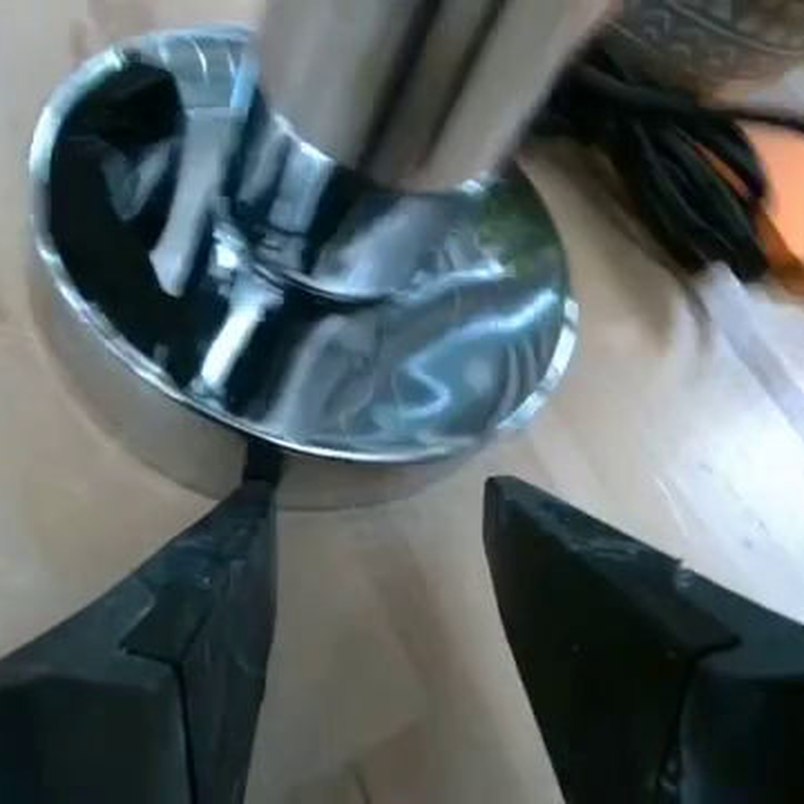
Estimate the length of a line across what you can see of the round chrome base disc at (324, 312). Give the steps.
Physical size ≈ 8.6 cm
Edge pixels: (30, 163), (527, 416)
Size in the image = √((527 − 30)² + (416 − 163)²) = 558 px
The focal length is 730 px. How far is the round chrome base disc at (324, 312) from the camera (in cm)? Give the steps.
Distance = focal length × physical size / size in the image = 730 × 8.6 / 558 = 11.3 cm
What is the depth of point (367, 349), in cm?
11.3
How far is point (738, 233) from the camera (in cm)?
17.6
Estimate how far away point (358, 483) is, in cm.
10.8
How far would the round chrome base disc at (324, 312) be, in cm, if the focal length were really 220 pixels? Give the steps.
Distance = focal length × physical size / size in the image = 220 × 8.6 / 558 = 3.4 cm
